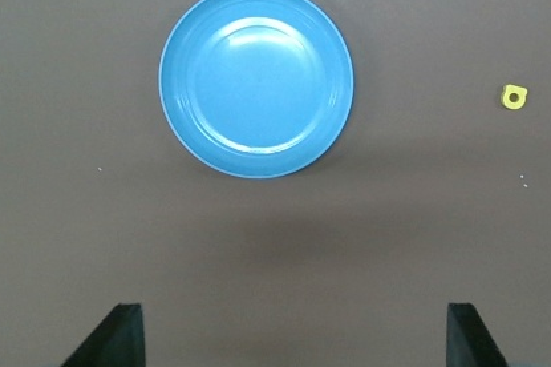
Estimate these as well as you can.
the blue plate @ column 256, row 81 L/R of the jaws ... left
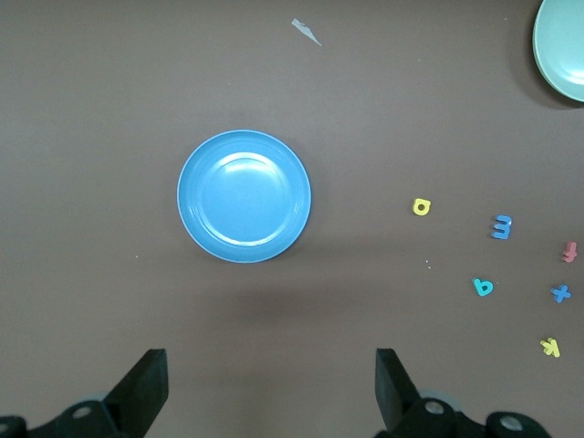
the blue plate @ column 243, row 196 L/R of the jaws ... left
